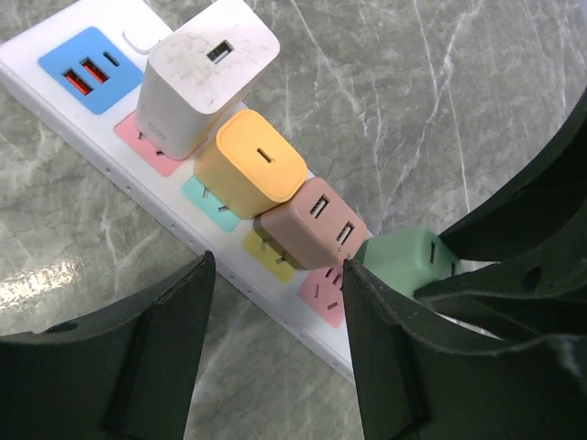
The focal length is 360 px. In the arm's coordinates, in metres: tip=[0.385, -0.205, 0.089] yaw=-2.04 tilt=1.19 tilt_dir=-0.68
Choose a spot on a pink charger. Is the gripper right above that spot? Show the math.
Pink charger: pixel (312, 225)
Going straight down, the gripper lands at: (241, 274)
Error right in the picture ~ 0.016 m
Error up in the picture ~ 0.019 m
Picture right, in the arm's axes = (cos(yaw), sin(yaw)) = (cos(-2.04), sin(-2.04)) = (-0.452, -0.892)
Picture up, in the arm's axes = (-sin(yaw), cos(yaw)) = (0.892, -0.452)
Move = error right * picture right + error up * picture up = 0.016 * (-0.452, -0.892) + 0.019 * (0.892, -0.452) = (0.010, -0.023) m
New position = tip + move = (0.385, -0.205) + (0.010, -0.023) = (0.395, -0.228) m
Length of the move = sqrt(0.010**2 + (-0.023)**2) = 0.025 m
Lined up (within 0.02 m)? 0.025 >= 0.02, so no
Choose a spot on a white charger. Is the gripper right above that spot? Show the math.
White charger: pixel (206, 73)
Going straight down, the gripper lands at: (241, 274)
Error right in the picture ~ -0.038 m
Error up in the picture ~ 0.069 m
Picture right, in the arm's axes = (cos(yaw), sin(yaw)) = (cos(-2.04), sin(-2.04)) = (-0.452, -0.892)
Picture up, in the arm's axes = (-sin(yaw), cos(yaw)) = (0.892, -0.452)
Move = error right * picture right + error up * picture up = -0.038 * (-0.452, -0.892) + 0.069 * (0.892, -0.452) = (0.079, 0.003) m
New position = tip + move = (0.385, -0.205) + (0.079, 0.003) = (0.464, -0.202) m
Length of the move = sqrt(0.079**2 + 0.003**2) = 0.079 m
Lined up (within 0.02 m)? 0.079 >= 0.02, so no
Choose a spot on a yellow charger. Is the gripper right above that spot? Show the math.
Yellow charger: pixel (252, 165)
Going straight down, the gripper lands at: (241, 274)
Error right in the picture ~ -0.012 m (measured in the arm's xy plane; from this camera angle, the point appears right of the landing spot)
Error up in the picture ~ 0.042 m
Picture right, in the arm's axes = (cos(yaw), sin(yaw)) = (cos(-2.04), sin(-2.04)) = (-0.452, -0.892)
Picture up, in the arm's axes = (-sin(yaw), cos(yaw)) = (0.892, -0.452)
Move = error right * picture right + error up * picture up = -0.012 * (-0.452, -0.892) + 0.042 * (0.892, -0.452) = (0.043, -0.008) m
New position = tip + move = (0.385, -0.205) + (0.043, -0.008) = (0.428, -0.213) m
Length of the move = sqrt(0.043**2 + (-0.008)**2) = 0.044 m
Lined up (within 0.02 m)? 0.044 >= 0.02, so no
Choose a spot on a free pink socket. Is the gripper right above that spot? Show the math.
Free pink socket: pixel (323, 295)
Going straight down, the gripper lands at: (241, 274)
Error right in the picture ~ 0.051 m
Error up in the picture ~ -0.009 m
Picture right, in the arm's axes = (cos(yaw), sin(yaw)) = (cos(-2.04), sin(-2.04)) = (-0.452, -0.892)
Picture up, in the arm's axes = (-sin(yaw), cos(yaw)) = (0.892, -0.452)
Move = error right * picture right + error up * picture up = 0.051 * (-0.452, -0.892) + (-0.009) * (0.892, -0.452) = (-0.031, -0.041) m
New position = tip + move = (0.385, -0.205) + (-0.031, -0.041) = (0.354, -0.246) m
Length of the move = sqrt((-0.031)**2 + (-0.041)**2) = 0.051 m
Lined up (within 0.02 m)? 0.051 >= 0.02, so no
